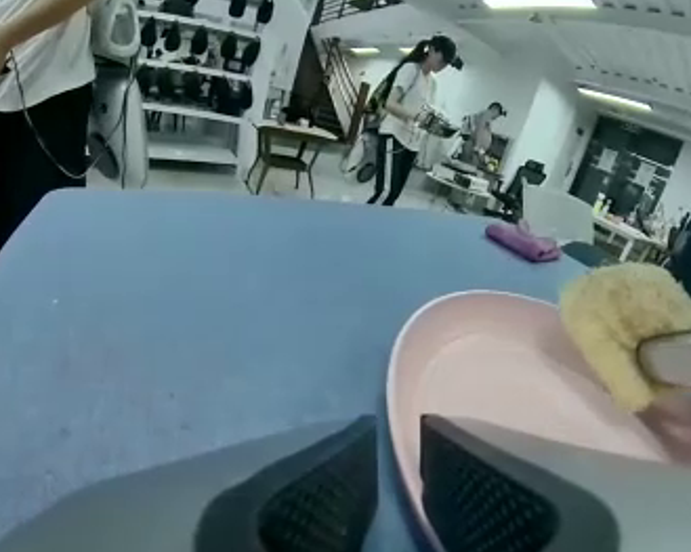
Q: Give an estimate of the distance between the sponge at (620, 328) and the spot at pixel (599, 433). Answer "unknown" if you can't see it.
A: approximately 2.8 in
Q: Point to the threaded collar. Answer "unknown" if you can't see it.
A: unknown
Q: how far the spot at pixel (618, 64) from the spot at pixel (108, 261)
A: approximately 188.2 in
Q: Is the spot at pixel (217, 320) nearer than 20 in to the camera or not? Answer yes or no.
A: yes
